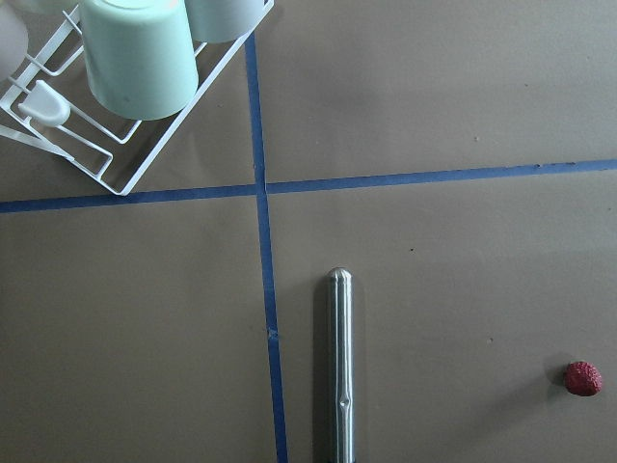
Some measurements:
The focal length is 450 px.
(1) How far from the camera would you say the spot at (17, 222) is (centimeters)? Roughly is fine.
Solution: I'd say 40 centimeters.
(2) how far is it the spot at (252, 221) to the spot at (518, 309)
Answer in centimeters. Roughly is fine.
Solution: It comes to 26 centimeters.
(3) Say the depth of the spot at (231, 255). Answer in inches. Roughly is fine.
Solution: The camera is 16 inches from the spot at (231, 255).
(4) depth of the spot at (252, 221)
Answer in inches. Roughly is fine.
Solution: Estimated at 16 inches.
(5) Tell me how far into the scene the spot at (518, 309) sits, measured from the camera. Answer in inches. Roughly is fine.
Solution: About 17 inches.
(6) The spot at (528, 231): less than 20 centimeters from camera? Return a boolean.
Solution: False
